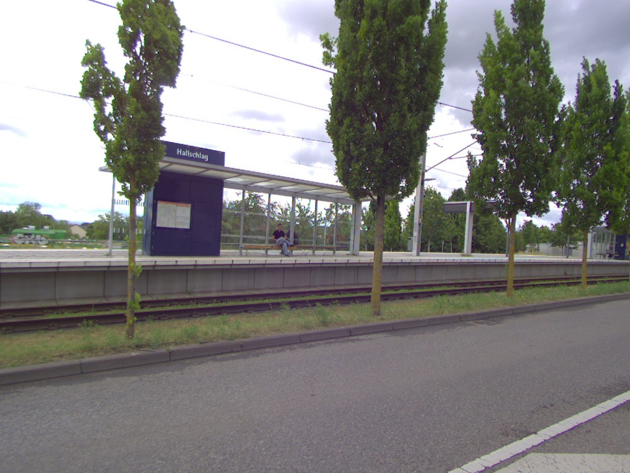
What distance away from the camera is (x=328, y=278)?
646 inches

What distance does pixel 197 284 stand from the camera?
43.0 feet

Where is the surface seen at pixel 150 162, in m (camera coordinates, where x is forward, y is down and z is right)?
(6.35, -1.10, -2.53)

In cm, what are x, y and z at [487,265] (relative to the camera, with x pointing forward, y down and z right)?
(2348, 154, 932)

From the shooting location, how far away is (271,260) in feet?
46.0

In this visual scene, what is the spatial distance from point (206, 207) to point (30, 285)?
6015mm

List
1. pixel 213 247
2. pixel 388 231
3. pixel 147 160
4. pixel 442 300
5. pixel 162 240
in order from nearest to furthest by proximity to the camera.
pixel 147 160
pixel 442 300
pixel 162 240
pixel 213 247
pixel 388 231

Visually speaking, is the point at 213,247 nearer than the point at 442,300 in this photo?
No

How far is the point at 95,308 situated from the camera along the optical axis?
9.55m

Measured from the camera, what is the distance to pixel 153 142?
6369 millimetres

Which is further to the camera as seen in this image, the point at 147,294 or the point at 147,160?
the point at 147,294

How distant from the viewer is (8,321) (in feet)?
25.5

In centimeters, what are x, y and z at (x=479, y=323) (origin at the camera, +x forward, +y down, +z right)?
(796, 154, 302)

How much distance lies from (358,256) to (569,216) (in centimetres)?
794

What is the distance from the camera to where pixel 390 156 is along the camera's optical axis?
8924 millimetres

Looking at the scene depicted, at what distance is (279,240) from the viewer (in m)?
17.0

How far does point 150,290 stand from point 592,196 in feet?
54.1

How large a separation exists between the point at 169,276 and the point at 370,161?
23.3ft

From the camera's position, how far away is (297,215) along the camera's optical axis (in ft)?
109

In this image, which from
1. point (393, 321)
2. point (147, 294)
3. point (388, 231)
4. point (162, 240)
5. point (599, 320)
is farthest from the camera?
point (388, 231)

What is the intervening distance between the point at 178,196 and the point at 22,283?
539 centimetres

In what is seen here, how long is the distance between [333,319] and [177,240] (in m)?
8.77

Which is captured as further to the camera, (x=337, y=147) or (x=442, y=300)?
(x=442, y=300)
